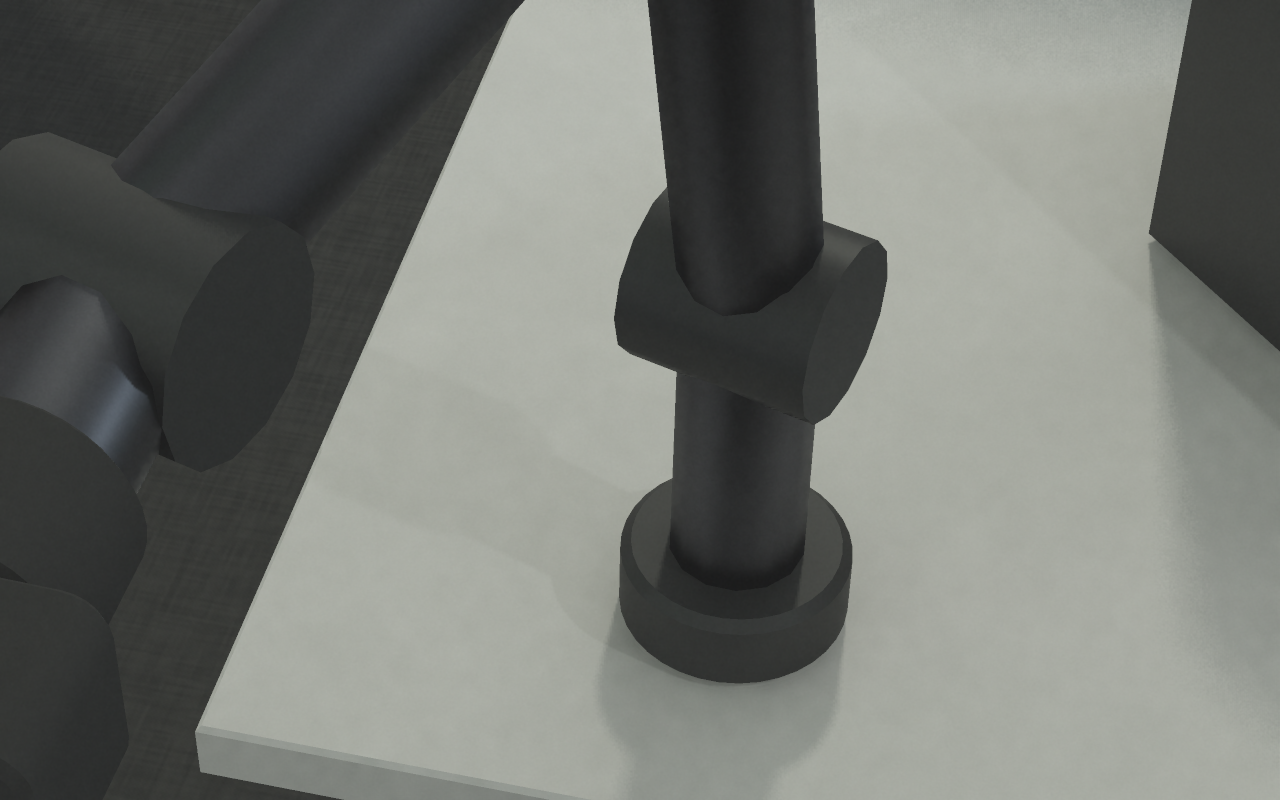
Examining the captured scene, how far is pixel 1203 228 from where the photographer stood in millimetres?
1222

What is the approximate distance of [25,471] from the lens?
64.5 centimetres

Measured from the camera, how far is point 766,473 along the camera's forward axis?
1015 mm

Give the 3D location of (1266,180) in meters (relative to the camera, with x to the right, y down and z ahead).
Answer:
(0.257, -0.090, 1.171)

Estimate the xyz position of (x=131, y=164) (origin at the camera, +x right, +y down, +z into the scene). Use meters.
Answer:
(-0.128, -0.059, 0.720)

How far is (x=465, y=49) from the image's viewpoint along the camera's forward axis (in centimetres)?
74.0

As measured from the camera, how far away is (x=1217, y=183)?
1202mm

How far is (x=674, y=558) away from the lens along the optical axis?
3.500 feet

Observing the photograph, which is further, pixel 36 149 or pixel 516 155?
pixel 516 155

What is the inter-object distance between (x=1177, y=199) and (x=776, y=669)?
0.31m

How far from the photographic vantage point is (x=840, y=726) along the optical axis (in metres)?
1.05

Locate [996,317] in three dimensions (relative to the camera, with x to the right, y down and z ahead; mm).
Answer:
(152, -35, 1221)

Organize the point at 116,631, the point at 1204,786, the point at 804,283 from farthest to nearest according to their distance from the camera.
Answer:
the point at 116,631 > the point at 1204,786 > the point at 804,283

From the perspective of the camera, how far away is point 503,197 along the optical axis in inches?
50.11

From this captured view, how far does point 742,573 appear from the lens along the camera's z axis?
1049 mm

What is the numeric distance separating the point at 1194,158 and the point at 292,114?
1.934 ft

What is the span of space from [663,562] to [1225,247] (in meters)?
0.31

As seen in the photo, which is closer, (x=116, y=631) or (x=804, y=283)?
(x=804, y=283)

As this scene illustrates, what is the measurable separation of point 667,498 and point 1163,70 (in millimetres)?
402

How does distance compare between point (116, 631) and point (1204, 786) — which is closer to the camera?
point (1204, 786)

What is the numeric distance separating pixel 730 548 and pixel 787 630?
0.04m

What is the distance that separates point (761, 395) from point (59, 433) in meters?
0.36

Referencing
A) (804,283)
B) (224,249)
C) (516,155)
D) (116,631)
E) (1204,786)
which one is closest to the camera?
(224,249)
